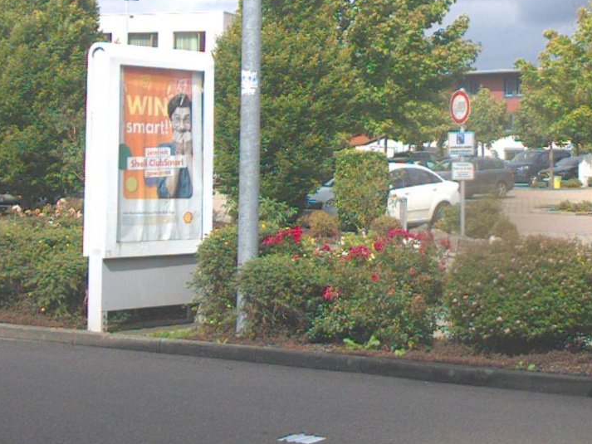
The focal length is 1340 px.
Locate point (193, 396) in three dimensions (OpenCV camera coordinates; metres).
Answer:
(-0.71, 1.15, 9.38)

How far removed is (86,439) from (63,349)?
398cm

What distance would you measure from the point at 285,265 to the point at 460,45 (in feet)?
66.1

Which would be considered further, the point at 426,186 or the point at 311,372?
the point at 426,186

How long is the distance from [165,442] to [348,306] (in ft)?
13.3

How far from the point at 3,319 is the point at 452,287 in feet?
16.1

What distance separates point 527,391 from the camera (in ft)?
31.3

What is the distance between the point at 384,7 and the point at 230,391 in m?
21.7

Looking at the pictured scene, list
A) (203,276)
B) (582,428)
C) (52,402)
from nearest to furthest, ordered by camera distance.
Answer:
(582,428), (52,402), (203,276)

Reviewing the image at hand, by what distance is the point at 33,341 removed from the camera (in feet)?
40.2

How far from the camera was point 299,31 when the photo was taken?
89.0ft

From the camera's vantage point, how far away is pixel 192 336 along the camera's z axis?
1199 cm

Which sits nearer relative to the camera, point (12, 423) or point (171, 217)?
point (12, 423)

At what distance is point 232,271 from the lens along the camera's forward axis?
12710mm

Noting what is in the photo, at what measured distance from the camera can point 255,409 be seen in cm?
875

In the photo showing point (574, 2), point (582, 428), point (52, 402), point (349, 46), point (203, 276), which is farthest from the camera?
point (574, 2)

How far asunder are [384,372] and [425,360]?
36cm

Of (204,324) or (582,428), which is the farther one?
(204,324)

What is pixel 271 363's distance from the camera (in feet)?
35.4

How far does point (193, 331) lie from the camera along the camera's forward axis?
12341 millimetres

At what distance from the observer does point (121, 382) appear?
32.1 ft

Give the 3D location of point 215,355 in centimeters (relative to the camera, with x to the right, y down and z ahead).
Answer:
(-66, 105, 1116)

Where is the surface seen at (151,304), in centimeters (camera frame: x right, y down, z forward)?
(-144, 79, 1348)
